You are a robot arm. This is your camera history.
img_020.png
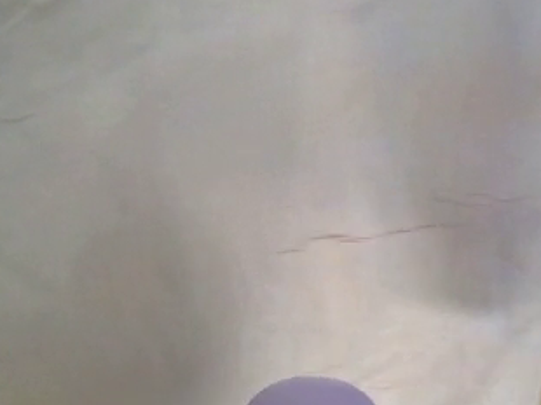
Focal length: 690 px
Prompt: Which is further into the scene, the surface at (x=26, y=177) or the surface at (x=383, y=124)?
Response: surface at (x=383, y=124)

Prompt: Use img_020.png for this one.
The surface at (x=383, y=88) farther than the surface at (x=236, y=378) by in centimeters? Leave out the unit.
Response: 2.7

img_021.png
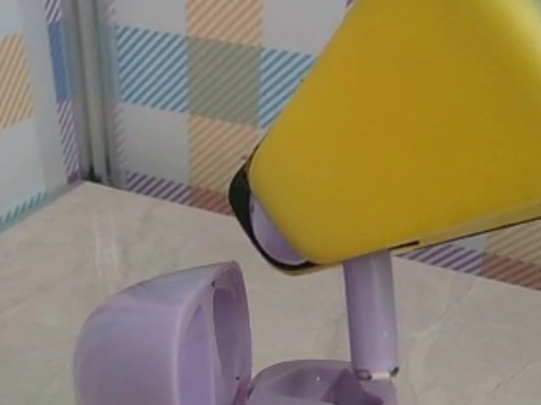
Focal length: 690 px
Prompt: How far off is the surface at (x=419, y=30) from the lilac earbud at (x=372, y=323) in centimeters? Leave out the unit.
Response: 3.7

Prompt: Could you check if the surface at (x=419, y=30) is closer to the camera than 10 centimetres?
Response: Yep.

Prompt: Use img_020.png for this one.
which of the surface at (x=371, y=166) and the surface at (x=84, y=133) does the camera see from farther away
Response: surface at (x=371, y=166)

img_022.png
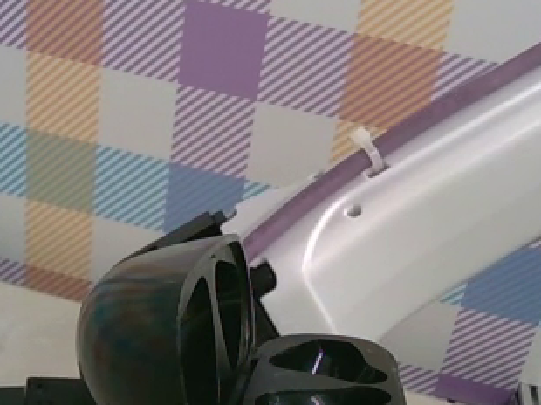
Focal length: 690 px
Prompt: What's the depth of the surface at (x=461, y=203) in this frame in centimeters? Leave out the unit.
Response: 23.3

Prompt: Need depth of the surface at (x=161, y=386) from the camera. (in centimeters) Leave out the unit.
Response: 7.9

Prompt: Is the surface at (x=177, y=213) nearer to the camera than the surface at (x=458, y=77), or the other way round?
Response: surface at (x=458, y=77)

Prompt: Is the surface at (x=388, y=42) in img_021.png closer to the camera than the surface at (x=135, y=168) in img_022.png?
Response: Yep.

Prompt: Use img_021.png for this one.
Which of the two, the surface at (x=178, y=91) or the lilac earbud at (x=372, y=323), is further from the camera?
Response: surface at (x=178, y=91)

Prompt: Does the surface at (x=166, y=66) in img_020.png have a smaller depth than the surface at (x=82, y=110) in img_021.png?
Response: Yep.

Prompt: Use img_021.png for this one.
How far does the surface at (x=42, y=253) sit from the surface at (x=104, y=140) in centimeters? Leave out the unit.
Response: 22.0

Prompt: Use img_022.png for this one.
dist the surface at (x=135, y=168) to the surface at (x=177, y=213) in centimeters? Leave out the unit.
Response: 7.0

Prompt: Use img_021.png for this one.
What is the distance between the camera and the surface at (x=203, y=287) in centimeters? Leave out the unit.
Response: 7.6

